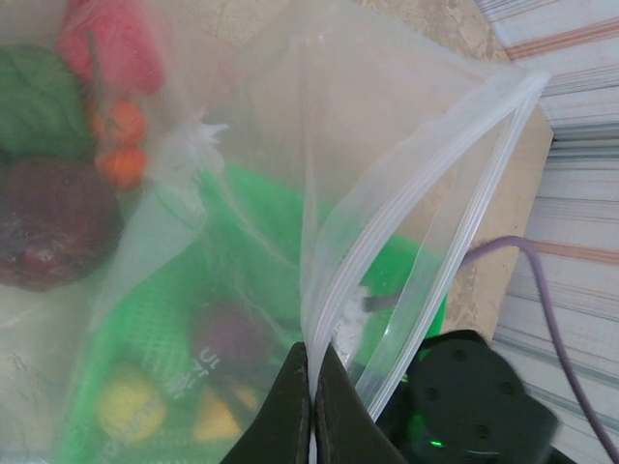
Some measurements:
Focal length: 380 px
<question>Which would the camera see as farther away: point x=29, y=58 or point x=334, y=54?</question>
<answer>Point x=334, y=54</answer>
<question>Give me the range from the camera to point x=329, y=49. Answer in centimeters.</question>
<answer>41.8 cm</answer>
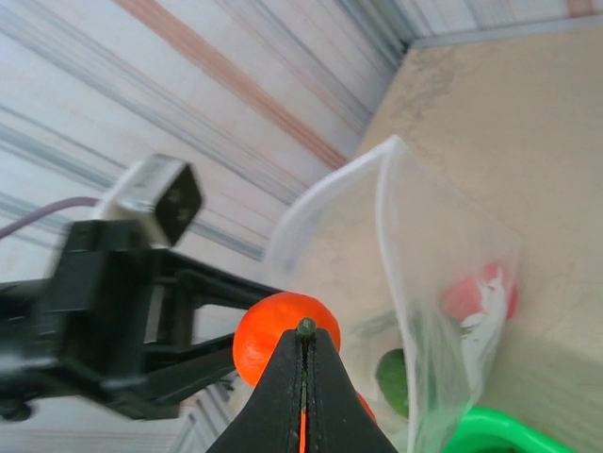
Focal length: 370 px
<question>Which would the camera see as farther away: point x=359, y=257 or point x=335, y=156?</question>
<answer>Point x=335, y=156</answer>
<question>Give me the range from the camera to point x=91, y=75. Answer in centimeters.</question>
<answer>46.4 cm</answer>
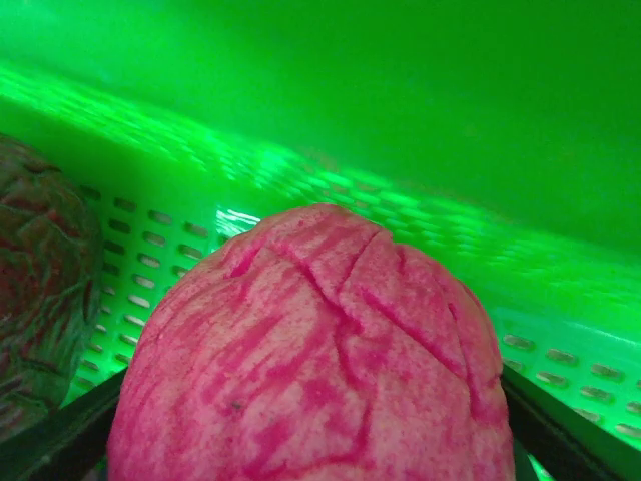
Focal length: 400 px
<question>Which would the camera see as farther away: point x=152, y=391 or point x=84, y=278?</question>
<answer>Point x=84, y=278</answer>
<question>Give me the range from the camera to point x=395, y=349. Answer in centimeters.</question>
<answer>6.4 cm</answer>
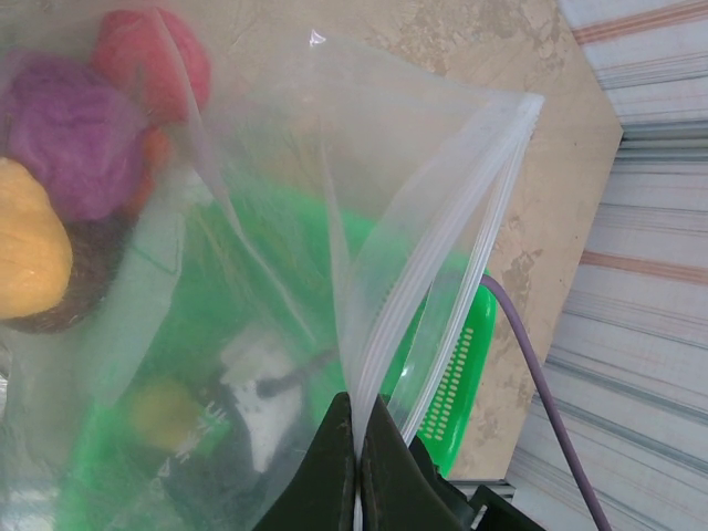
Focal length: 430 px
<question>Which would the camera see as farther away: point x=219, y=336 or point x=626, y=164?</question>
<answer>Point x=626, y=164</answer>
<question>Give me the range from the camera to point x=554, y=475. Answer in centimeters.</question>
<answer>77.8 cm</answer>
